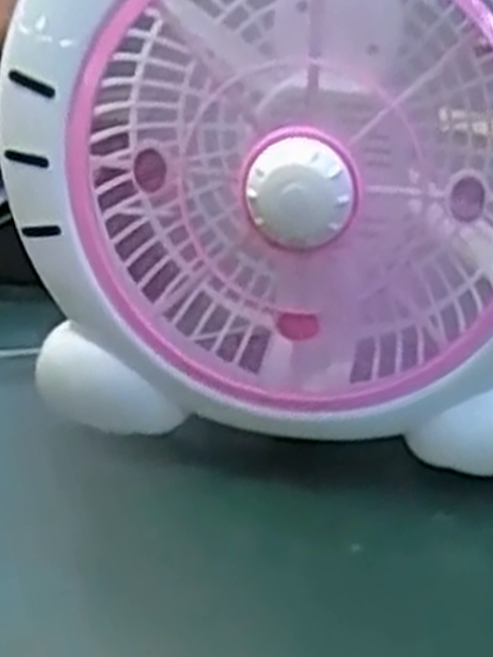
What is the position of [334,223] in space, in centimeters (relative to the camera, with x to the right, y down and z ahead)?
(3.4, -4.0, 42.1)

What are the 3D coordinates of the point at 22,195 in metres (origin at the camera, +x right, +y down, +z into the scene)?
(-0.091, -0.053, 0.460)

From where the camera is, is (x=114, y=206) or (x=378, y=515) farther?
(x=114, y=206)

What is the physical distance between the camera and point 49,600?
503 millimetres

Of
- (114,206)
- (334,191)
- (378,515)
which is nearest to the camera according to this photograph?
(334,191)

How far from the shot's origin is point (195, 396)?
0.490 meters

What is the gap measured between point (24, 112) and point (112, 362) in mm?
119

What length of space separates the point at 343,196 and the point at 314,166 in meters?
0.016

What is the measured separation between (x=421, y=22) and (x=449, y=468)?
20.6cm

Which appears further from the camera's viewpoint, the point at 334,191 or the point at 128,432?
the point at 128,432

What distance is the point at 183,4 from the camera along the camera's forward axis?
1.679ft

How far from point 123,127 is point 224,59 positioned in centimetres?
6.0

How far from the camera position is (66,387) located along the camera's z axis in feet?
1.747

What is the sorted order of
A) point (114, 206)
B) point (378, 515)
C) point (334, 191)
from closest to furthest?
point (334, 191) → point (378, 515) → point (114, 206)

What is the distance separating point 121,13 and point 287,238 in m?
0.101

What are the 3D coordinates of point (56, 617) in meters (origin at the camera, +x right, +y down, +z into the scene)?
(-0.089, 0.135, 0.497)

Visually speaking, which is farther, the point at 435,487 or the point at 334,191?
the point at 435,487

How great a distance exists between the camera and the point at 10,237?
61.9cm

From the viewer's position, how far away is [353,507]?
0.464 meters

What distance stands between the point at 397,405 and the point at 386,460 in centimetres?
3.6

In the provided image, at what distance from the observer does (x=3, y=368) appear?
1.870 feet

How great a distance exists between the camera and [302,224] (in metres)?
0.418

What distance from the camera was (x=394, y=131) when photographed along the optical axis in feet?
1.663
